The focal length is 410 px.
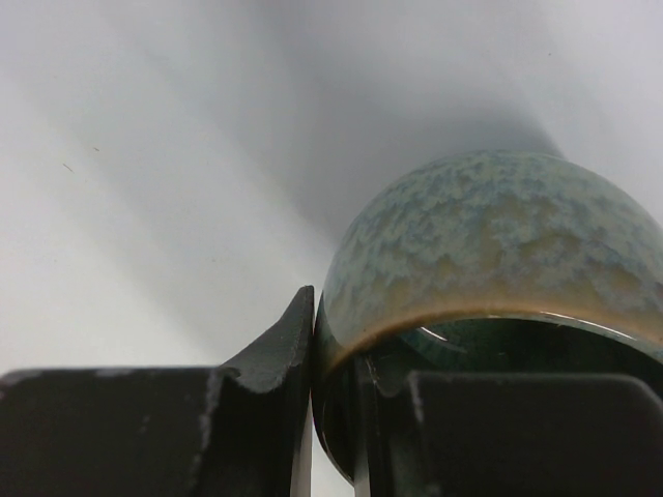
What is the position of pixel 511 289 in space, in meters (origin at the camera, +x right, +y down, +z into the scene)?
(0.033, 0.007, 0.077)

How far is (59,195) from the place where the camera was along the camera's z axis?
18.8 centimetres

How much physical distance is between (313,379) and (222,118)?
107mm

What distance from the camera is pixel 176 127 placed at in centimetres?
16.3

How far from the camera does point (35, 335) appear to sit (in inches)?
9.25

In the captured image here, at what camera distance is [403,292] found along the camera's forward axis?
8.6 cm

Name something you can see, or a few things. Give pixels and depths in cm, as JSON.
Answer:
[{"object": "cup", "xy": [497, 238], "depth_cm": 8.4}]

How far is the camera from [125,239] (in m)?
0.192

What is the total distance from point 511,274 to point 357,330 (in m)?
0.034

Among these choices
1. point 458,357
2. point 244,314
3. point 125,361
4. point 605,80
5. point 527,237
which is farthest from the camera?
point 125,361

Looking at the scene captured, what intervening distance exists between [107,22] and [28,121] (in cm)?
6.2

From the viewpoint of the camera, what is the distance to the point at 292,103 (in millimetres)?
150

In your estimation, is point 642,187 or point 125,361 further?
point 125,361

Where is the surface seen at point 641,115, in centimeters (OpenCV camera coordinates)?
(10.0, -4.4, 13.1)

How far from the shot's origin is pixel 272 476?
6.5cm

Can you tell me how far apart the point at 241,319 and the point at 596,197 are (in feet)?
0.518

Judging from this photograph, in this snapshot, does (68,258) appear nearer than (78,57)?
No

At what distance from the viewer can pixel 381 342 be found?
0.289 ft
